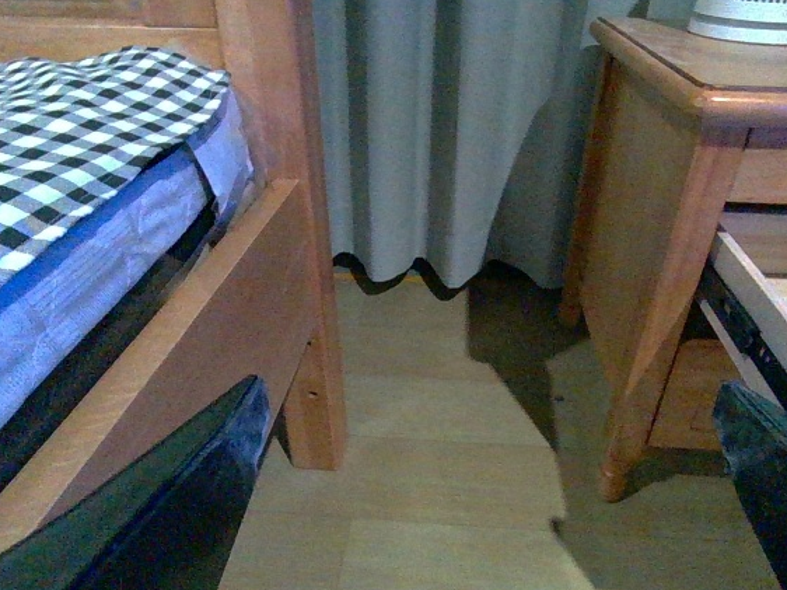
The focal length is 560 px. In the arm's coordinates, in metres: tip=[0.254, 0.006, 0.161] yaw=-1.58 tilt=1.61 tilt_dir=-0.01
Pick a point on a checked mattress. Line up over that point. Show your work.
Checked mattress: pixel (88, 122)
Spot straight below the gripper: below the picture
Offset right in the picture ~ -0.197 m
Offset up in the picture ~ 0.225 m
Picture right, in the arm's axes = (cos(yaw), sin(yaw)) = (cos(-1.58), sin(-1.58)) = (-0.009, -1.000)
Picture up, in the arm's axes = (-sin(yaw), cos(yaw)) = (1.000, -0.009)
Move = offset right * picture right + offset up * picture up = -0.197 * (-0.009, -1.000) + 0.225 * (1.000, -0.009) = (0.227, 0.195) m
Target = tip + move = (0.254, 0.006) + (0.227, 0.195) = (0.481, 0.201) m
Distance to move = sqrt(0.227**2 + 0.195**2) = 0.299 m
Lined up already (within 0.02 m)? 0.299 >= 0.02, so no
